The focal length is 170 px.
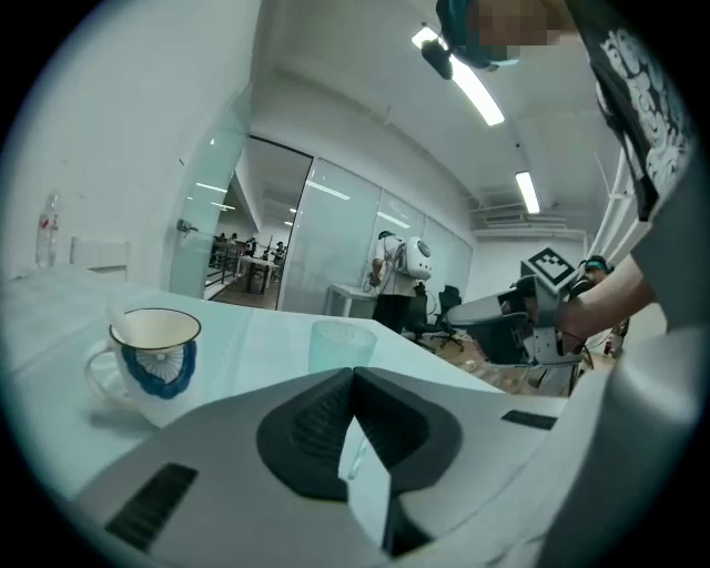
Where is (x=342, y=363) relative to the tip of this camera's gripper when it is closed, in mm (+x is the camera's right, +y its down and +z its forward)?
(-20, 25, 42)

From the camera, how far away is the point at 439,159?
2.456m

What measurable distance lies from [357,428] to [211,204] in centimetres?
186.2

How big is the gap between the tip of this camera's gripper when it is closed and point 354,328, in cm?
10.7

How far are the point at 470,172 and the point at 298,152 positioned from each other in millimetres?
3083

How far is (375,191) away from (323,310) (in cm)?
183.4

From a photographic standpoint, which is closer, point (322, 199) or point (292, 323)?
point (292, 323)

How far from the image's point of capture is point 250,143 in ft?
5.115

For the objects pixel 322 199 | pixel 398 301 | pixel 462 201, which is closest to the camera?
pixel 398 301

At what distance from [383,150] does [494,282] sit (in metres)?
4.119

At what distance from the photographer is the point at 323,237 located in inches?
78.24

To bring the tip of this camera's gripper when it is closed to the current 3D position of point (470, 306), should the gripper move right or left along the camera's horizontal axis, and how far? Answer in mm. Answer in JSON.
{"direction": "right", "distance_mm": 145}

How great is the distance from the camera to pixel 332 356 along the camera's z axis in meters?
0.153

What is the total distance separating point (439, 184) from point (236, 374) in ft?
13.220

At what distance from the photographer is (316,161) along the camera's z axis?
5.924 feet

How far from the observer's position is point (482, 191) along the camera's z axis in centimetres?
294.0

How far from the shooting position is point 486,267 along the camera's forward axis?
389.4 centimetres

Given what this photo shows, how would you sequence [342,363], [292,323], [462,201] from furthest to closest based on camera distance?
[462,201] > [292,323] > [342,363]

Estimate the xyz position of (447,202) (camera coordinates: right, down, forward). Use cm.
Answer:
(201.8, -174.1, 318.9)

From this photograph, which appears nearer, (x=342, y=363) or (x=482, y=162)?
(x=342, y=363)

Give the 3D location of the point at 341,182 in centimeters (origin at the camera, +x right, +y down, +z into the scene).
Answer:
(-18.2, -130.5, 200.1)

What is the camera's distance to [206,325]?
263 mm

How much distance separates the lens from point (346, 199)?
2.069 m

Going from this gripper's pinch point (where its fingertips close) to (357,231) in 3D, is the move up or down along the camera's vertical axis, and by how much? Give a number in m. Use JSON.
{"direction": "up", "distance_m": 0.740}

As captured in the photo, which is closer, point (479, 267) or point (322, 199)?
point (322, 199)

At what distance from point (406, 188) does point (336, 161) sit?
129.1cm

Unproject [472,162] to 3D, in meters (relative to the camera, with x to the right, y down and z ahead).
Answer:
(2.099, -2.152, 2.266)
